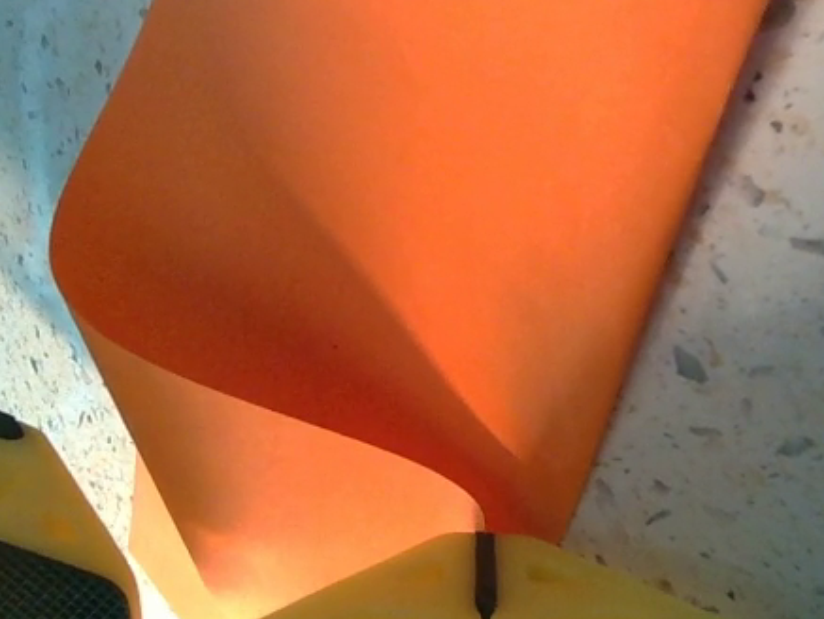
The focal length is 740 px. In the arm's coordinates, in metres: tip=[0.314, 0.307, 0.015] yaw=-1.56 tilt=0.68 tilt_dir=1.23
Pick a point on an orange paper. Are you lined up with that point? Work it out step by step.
Orange paper: at (376, 197)
Going straight down, the gripper lands at: (518, 550)
Gap right in the image ≈ -0.023 m
Gap up in the image ≈ 0.045 m
Image right, in the arm's axes = (cos(yaw), sin(yaw)) = (cos(-1.56), sin(-1.56)) = (0.011, -1.000)
Image up, in the arm's axes = (-sin(yaw), cos(yaw)) = (1.000, 0.011)
Move = gap right · image right + gap up · image up = -0.023 · (0.011, -1.000) + 0.045 · (1.000, 0.011) = (0.045, 0.023) m
Target = tip + move = (0.314, 0.307) + (0.045, 0.023) = (0.359, 0.330) m
Distance to move = √(0.045² + 0.023²) = 0.051 m
Lined up (within 0.02 m)? 0.051 ≥ 0.02, so no
